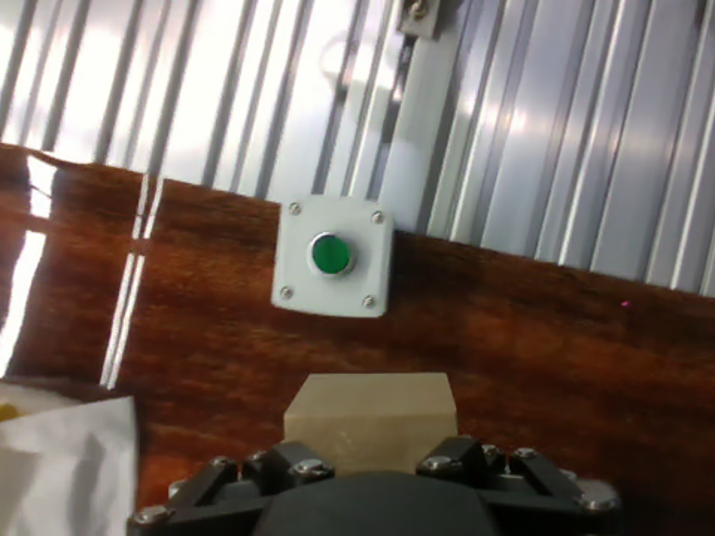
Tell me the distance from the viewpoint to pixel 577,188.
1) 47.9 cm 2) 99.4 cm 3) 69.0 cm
1)

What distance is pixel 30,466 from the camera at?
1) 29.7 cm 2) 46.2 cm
2)

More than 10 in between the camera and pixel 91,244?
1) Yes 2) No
1)

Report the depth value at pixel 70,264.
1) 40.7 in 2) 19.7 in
2)

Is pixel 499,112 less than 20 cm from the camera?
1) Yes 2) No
2)

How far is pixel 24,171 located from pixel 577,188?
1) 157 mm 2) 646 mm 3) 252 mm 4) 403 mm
4)

